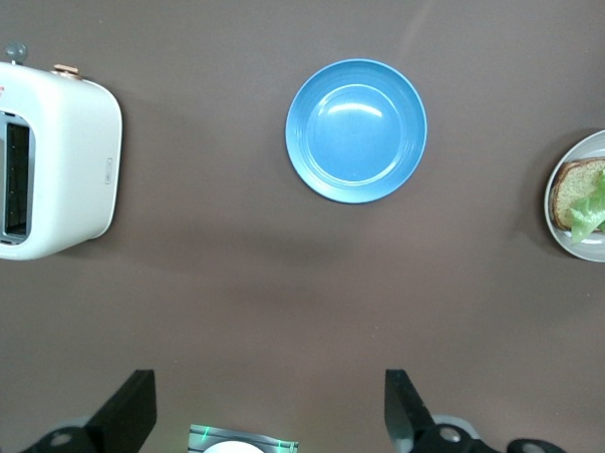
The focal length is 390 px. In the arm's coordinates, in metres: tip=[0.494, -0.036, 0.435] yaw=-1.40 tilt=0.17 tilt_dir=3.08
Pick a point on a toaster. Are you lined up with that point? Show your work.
Toaster: pixel (50, 123)
Going straight down, the gripper lands at: (300, 199)
Offset right in the image: about -0.270 m
Offset up in the image: about 0.116 m
Image right, in the arm's axes = (cos(yaw), sin(yaw)) = (cos(-1.40), sin(-1.40)) = (0.170, -0.985)
Image up, in the arm's axes = (-sin(yaw), cos(yaw)) = (0.985, 0.170)
Move = offset right * image right + offset up * image up = -0.270 * (0.170, -0.985) + 0.116 * (0.985, 0.170) = (0.068, 0.286) m
Goal = tip + move = (0.494, -0.036) + (0.068, 0.286) = (0.562, 0.250) m
Length of the move = sqrt(0.068^2 + 0.286^2) = 0.294 m
Lined up (within 0.02 m)? 0.294 >= 0.02, so no
